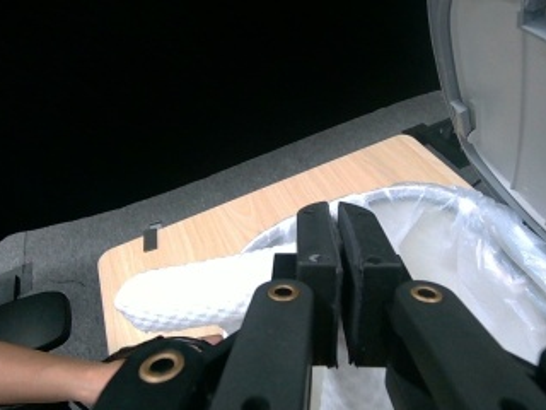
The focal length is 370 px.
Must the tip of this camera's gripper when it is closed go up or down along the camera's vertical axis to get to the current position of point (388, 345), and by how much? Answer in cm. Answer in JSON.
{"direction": "down", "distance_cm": 2.3}

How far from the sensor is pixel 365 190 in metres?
0.627

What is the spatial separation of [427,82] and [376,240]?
1.858 metres

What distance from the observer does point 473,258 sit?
26.2 cm

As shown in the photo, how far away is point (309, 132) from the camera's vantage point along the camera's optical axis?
1.565m

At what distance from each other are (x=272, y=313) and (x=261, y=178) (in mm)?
1443

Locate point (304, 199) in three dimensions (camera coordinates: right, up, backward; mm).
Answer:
(54, 10, -630)

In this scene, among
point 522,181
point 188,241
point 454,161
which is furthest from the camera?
point 454,161

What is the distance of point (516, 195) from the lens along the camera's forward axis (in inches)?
9.46

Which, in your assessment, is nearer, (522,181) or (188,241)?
(522,181)

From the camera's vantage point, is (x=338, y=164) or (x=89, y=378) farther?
(x=338, y=164)

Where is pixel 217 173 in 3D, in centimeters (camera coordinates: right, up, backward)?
(-22.0, 12.7, -150.5)

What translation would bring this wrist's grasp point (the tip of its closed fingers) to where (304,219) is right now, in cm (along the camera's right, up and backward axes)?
(-0.7, 0.3, 0.9)

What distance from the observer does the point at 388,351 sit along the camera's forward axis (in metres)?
0.075

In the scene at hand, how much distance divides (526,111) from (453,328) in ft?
0.584

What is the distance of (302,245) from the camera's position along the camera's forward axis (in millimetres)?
86

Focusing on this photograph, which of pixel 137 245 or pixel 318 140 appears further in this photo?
pixel 318 140

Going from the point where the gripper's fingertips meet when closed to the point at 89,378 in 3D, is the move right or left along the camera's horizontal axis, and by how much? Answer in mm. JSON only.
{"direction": "left", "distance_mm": 200}

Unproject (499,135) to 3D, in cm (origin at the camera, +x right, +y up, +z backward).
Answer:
(14.2, 4.4, -22.4)

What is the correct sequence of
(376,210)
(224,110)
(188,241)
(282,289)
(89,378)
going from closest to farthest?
(282,289)
(376,210)
(89,378)
(188,241)
(224,110)

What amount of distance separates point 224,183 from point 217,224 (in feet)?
2.954

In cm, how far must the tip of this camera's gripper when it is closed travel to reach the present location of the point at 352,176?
55.7

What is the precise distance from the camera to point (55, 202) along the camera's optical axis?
1.293 metres

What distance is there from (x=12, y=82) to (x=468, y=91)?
1.135 meters

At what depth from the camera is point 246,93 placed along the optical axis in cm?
130.1

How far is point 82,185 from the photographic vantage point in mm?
1284

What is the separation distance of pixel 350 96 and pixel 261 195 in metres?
1.046
